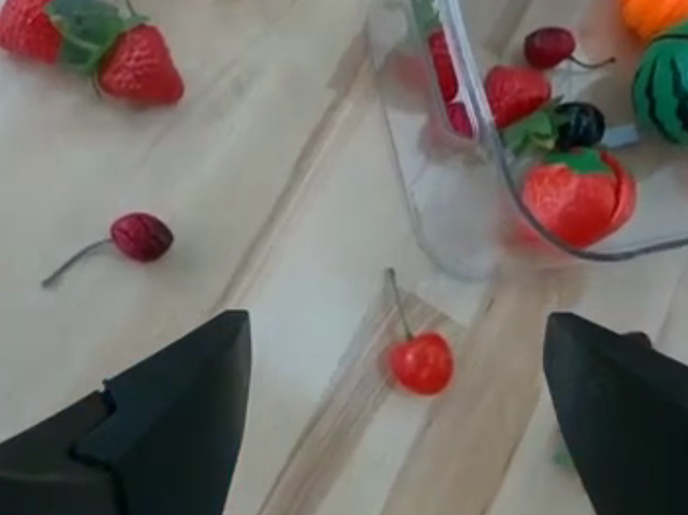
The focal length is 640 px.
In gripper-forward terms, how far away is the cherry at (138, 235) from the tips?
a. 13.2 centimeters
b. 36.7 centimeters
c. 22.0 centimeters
a

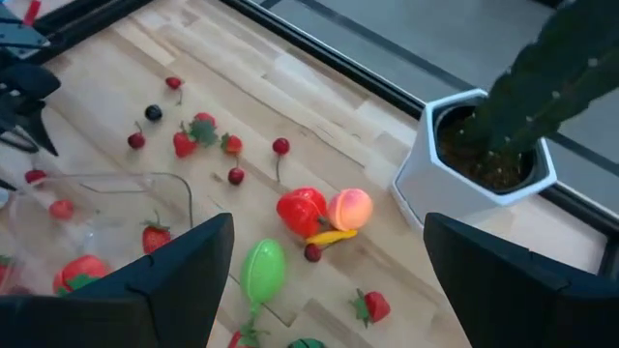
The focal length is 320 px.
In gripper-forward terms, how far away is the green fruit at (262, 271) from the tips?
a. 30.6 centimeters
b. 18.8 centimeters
b

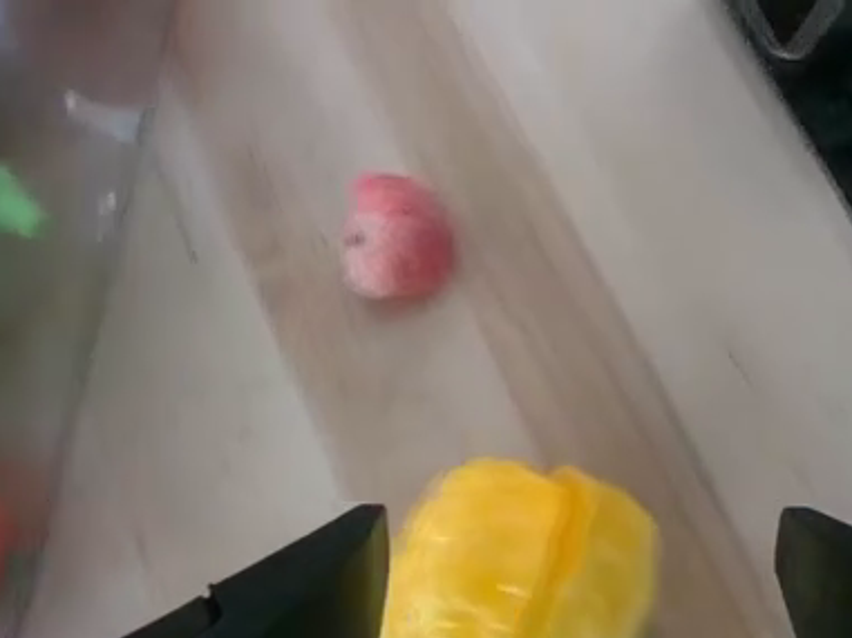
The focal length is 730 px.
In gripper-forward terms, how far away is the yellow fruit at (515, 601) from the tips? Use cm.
0.5 centimeters.

